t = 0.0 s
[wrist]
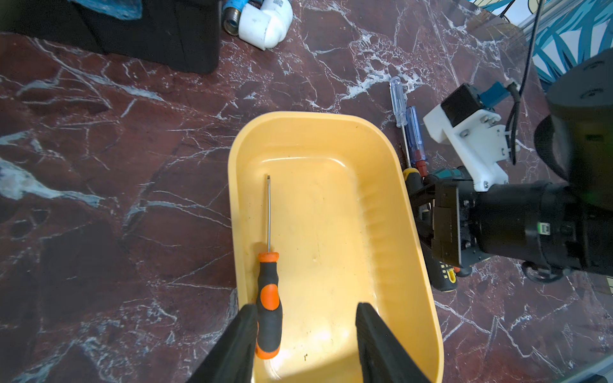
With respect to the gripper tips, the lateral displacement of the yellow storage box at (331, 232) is 2.9 cm right.
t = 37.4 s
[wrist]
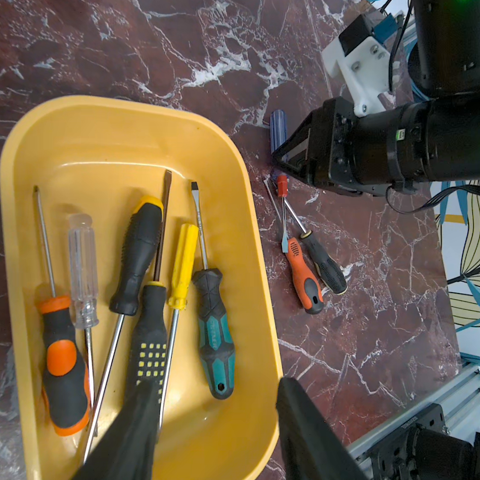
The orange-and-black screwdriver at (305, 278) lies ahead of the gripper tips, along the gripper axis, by 19.8 cm.
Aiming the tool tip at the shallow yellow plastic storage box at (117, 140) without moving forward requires 7.4 cm left and 4.5 cm up.
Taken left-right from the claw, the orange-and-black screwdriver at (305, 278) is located 9.8 cm right.
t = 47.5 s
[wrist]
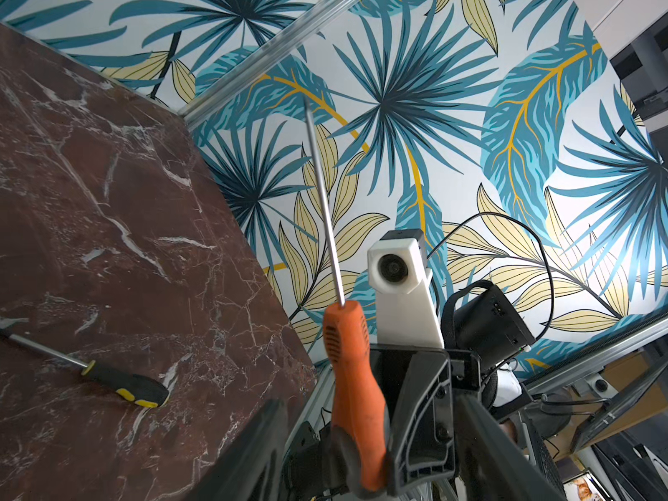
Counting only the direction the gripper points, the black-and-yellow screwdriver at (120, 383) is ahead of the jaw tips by 14.0 cm.
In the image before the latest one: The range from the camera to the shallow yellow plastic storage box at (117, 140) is 21.7 cm.
